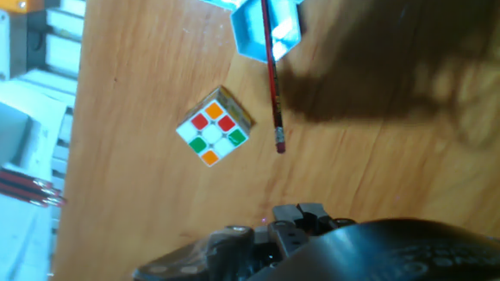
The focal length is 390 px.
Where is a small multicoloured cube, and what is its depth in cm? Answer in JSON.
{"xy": [213, 129], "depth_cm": 39.8}
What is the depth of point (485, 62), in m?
0.41
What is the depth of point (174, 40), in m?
0.42
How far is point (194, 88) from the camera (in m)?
0.44
